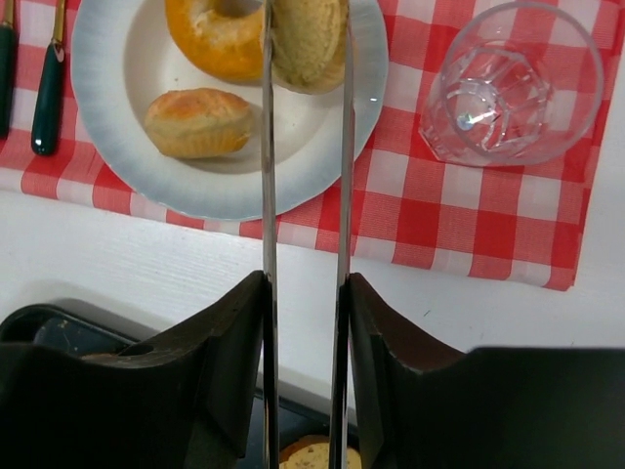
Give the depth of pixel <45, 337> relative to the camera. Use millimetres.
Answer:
307 millimetres.
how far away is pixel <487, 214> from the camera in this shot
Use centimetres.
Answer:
28.3 centimetres.
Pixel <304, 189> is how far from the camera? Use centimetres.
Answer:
25.2 centimetres.
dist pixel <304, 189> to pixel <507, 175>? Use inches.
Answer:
6.1 inches.
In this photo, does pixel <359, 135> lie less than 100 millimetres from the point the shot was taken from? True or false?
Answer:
False.
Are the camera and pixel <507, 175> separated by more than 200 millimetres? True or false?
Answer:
True.
